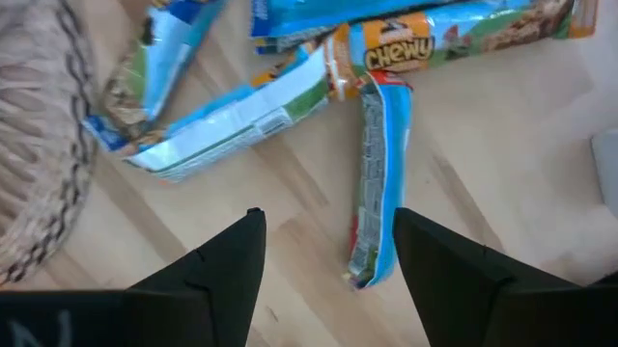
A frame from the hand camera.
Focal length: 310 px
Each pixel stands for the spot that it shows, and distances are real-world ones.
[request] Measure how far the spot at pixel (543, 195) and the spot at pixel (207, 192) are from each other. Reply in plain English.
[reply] They're about 20.9cm apart.
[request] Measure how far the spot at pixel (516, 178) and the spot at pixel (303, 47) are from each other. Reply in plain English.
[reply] They're about 14.8cm apart.
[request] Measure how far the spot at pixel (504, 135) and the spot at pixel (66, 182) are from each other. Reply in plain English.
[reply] They're about 27.5cm apart.
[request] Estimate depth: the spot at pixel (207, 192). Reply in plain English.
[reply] It's roughly 20.3cm from the lens.
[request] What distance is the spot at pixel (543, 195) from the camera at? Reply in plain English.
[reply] About 19.1cm from the camera.
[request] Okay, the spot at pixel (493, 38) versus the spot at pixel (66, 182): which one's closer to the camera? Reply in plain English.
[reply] Going with the spot at pixel (493, 38).
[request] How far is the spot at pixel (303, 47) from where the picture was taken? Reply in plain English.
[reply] The depth is 16.5cm.
